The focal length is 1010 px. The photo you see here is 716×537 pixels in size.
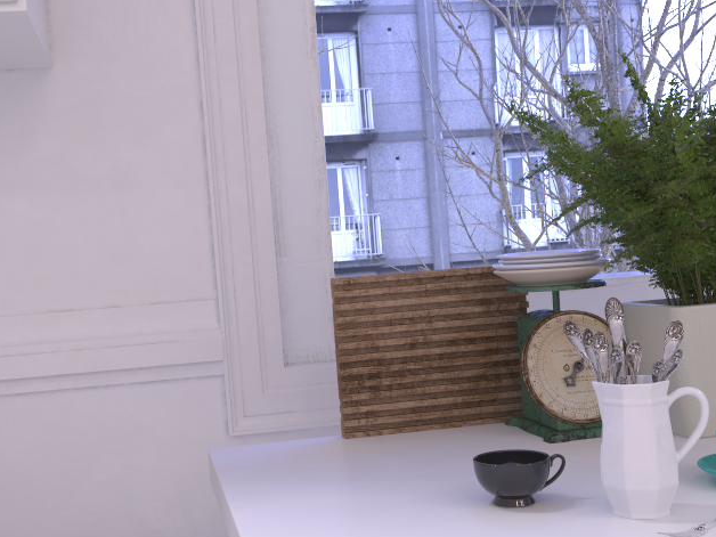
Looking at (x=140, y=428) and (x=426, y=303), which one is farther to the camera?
(x=140, y=428)

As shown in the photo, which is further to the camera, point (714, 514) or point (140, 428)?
point (140, 428)

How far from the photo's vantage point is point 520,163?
17.7ft

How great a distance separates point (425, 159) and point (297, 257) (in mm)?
3556

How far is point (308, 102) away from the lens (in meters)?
1.81

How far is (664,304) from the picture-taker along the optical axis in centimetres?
144

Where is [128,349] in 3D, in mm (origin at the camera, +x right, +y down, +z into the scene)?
(-389, 137, 1689)

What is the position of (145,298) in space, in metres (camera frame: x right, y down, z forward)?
(-0.37, 0.05, 1.72)

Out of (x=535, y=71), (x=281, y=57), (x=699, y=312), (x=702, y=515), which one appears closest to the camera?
(x=702, y=515)

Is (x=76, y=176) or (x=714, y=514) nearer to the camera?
(x=714, y=514)

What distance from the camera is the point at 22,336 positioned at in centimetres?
167

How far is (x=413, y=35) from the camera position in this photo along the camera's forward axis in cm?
528

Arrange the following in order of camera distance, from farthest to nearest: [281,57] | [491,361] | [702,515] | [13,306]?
[281,57]
[13,306]
[491,361]
[702,515]

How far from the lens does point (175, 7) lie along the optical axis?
5.67 feet

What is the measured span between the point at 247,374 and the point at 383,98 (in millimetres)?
3663

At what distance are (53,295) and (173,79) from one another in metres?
0.42

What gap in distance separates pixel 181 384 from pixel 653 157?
888 millimetres

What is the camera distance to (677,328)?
999 mm

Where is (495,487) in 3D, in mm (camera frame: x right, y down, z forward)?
(139, 223, 1029)

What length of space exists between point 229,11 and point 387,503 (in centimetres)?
99

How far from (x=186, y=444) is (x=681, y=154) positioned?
0.95m

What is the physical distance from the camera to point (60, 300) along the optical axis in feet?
5.54

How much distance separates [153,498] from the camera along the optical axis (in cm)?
172
